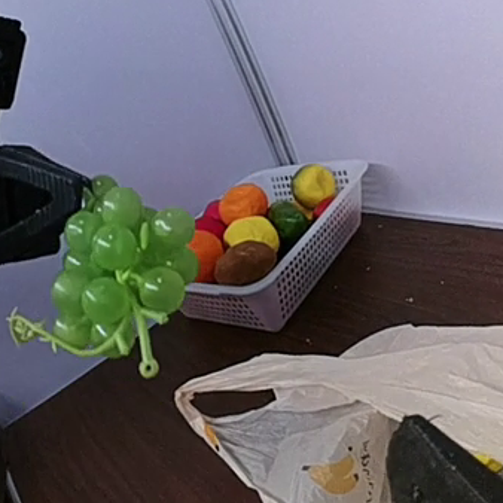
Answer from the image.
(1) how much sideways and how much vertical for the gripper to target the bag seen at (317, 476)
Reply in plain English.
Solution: Depth aside, aligning with the bag seen at (317, 476) needs a move of 8.3 cm to the right and 20.8 cm down.
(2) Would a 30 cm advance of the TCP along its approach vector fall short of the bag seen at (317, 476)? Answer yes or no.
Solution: no
